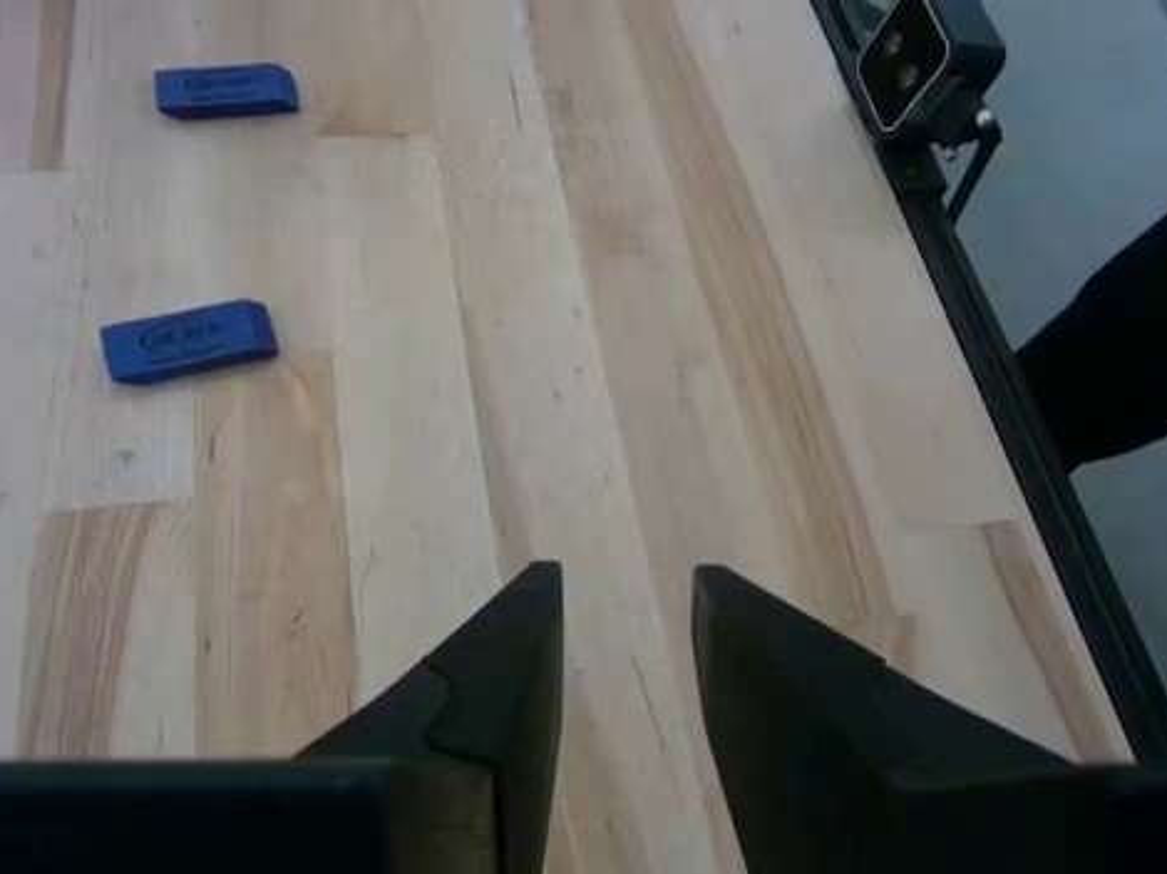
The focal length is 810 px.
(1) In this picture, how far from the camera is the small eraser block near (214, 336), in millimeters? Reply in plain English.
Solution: The depth of the small eraser block near (214, 336) is 250 mm.
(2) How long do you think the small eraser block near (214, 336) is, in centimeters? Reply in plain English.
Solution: At full length, the small eraser block near (214, 336) measures close to 4.8 cm.
